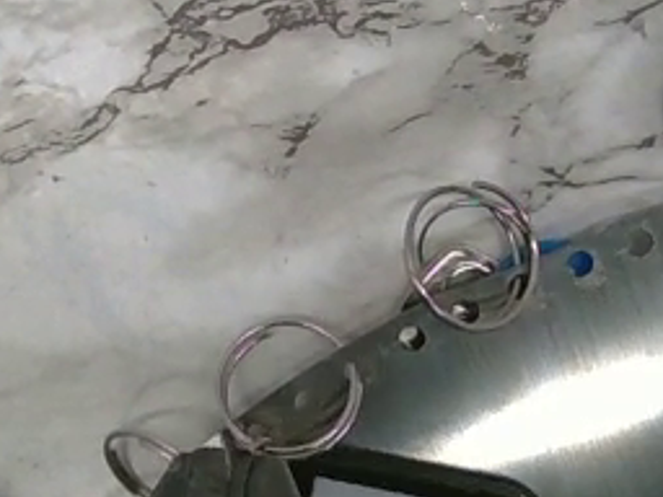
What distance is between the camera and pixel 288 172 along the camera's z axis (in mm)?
165

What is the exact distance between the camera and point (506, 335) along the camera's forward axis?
0.166 m

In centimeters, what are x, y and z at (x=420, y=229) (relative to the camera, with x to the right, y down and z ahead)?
(1.4, -0.3, 16.6)

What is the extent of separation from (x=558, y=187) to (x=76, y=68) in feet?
0.259

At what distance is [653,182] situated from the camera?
0.540 feet

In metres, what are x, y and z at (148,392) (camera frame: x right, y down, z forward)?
(-0.031, 0.024, 0.169)

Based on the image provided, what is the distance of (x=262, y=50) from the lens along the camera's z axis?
0.535ft

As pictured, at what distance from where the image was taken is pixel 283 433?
0.165m

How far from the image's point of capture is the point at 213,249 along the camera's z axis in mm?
167

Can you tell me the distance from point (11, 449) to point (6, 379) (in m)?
0.013

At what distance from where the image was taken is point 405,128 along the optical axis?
164 mm

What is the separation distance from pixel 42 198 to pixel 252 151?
35mm

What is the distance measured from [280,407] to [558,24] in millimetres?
74

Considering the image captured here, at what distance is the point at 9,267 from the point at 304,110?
0.055 meters

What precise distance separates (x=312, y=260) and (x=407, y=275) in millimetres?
16

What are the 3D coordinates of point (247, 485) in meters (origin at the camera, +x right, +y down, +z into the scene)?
(-0.011, 0.030, 0.125)

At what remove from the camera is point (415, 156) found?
0.540ft

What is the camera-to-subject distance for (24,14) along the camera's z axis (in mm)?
162
